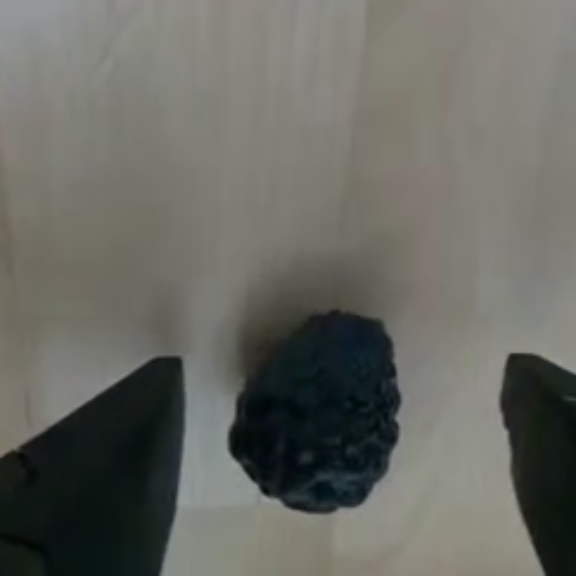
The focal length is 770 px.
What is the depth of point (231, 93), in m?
0.098
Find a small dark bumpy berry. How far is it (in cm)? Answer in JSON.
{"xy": [316, 413], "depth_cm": 9.8}
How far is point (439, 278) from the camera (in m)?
0.112
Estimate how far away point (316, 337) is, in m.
0.103
